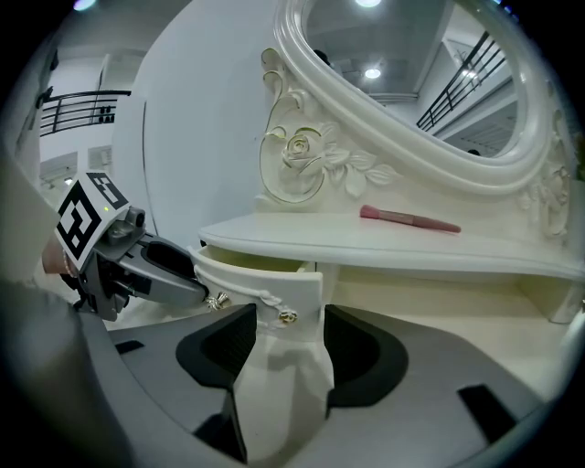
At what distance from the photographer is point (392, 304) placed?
0.441ft

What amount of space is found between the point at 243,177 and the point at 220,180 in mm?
89

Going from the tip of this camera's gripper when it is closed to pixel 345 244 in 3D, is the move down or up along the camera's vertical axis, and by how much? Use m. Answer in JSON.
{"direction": "up", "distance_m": 0.048}

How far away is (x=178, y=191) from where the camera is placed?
0.47 metres

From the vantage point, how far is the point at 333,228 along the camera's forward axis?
0.13 meters

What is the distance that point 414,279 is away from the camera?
163 millimetres

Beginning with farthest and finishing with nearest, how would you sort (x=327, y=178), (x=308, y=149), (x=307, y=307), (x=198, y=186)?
(x=198, y=186)
(x=327, y=178)
(x=308, y=149)
(x=307, y=307)

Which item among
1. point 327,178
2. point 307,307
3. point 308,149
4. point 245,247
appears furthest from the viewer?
point 327,178

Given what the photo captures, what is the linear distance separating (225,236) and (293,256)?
8.6 centimetres

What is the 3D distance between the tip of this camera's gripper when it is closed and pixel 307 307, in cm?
2.5

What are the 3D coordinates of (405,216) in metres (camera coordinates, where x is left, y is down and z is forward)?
(-0.126, -0.023, 0.124)

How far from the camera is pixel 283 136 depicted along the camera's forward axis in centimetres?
19.3

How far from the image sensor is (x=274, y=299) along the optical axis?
0.09m

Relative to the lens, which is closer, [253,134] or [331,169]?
[331,169]

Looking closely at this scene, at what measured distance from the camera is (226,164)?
1.021 feet

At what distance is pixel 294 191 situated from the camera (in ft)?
0.72

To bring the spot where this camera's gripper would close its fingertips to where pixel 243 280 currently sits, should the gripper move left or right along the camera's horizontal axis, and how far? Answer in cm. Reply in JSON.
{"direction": "left", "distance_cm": 2.8}

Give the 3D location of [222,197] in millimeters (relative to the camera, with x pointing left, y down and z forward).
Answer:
(188, -110, 352)

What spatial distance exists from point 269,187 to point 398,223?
20.1 cm

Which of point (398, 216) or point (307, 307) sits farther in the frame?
point (398, 216)

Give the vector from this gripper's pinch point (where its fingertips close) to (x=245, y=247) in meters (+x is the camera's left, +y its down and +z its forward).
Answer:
(0.032, -0.045, 0.009)

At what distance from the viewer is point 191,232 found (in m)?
0.51

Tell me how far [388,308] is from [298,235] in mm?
138

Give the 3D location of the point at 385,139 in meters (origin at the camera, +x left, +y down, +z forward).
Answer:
(-0.115, -0.119, 0.127)

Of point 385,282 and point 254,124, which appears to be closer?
point 385,282

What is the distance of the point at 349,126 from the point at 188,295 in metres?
0.28

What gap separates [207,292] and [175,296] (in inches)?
1.39
